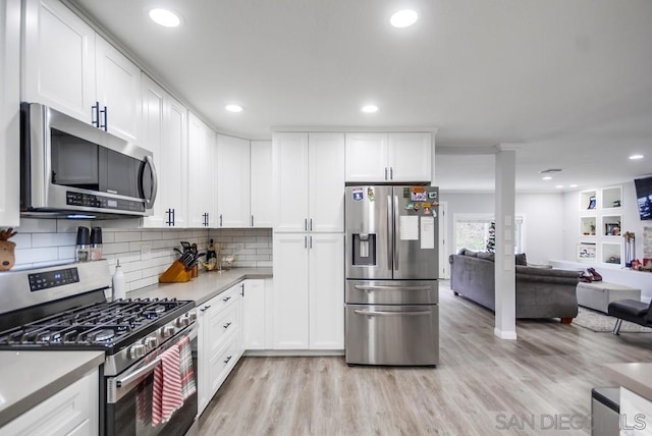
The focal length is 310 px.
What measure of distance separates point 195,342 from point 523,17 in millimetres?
2591

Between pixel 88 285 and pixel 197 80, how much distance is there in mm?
1514

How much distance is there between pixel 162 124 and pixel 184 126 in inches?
14.1

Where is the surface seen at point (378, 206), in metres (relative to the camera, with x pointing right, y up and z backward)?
(0.52, 0.12, -3.02)

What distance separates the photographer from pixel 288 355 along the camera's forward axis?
10.9 ft

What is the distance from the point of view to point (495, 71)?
2.05 meters

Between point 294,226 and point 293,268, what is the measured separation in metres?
0.44

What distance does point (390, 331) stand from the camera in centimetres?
302

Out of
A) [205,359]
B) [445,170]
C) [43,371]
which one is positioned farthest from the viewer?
[445,170]

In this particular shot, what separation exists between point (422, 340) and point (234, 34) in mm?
2969

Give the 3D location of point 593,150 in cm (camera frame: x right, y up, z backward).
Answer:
(355, 90, -407)

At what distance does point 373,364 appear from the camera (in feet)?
10.0

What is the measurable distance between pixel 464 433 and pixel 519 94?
8.30 ft

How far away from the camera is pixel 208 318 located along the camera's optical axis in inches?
90.5

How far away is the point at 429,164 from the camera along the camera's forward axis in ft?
10.6

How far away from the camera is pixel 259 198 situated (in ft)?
11.7

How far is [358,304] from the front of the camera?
10.0 feet

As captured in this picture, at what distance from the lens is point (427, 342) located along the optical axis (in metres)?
3.03

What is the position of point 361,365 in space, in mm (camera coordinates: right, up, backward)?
(355, -1487, -3098)

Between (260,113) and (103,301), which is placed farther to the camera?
(260,113)

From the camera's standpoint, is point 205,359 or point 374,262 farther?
point 374,262

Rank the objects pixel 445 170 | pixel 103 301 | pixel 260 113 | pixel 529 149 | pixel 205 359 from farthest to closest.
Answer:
pixel 445 170
pixel 529 149
pixel 260 113
pixel 205 359
pixel 103 301

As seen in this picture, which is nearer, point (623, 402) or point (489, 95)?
point (623, 402)
